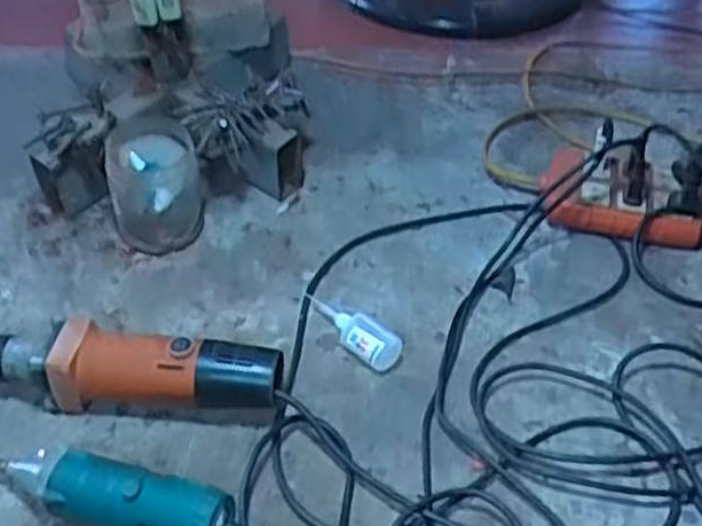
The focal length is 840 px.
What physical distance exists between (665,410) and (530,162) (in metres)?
0.36

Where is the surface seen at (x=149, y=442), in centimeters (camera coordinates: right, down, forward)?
(-17.6, 15.7, 73.7)

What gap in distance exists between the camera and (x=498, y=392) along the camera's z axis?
30.55 inches

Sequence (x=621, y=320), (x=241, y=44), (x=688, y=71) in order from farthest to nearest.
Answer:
(x=688, y=71) > (x=241, y=44) > (x=621, y=320)

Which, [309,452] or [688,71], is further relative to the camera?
[688,71]

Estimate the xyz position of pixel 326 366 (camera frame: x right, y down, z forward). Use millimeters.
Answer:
(-23, 99, 807)

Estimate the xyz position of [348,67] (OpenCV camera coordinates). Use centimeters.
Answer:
(-0.3, -28.1, 119.8)

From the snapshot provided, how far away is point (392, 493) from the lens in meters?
0.70

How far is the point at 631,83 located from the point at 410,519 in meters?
0.75

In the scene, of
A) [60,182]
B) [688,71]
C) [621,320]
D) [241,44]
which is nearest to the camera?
[621,320]

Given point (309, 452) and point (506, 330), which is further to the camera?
point (506, 330)

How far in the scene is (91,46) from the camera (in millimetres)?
1004

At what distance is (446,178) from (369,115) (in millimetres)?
149

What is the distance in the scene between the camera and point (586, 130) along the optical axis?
106.4cm

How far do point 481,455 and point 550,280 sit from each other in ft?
0.82

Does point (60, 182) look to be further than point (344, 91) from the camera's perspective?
No

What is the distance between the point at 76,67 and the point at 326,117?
378 millimetres

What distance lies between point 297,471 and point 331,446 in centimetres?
3.8

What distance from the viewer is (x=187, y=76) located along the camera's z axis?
1.02 meters

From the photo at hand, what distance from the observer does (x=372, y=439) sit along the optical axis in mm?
739

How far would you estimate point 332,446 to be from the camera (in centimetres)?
73.7

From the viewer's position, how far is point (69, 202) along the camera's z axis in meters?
0.95

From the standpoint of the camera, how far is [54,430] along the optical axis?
0.75m
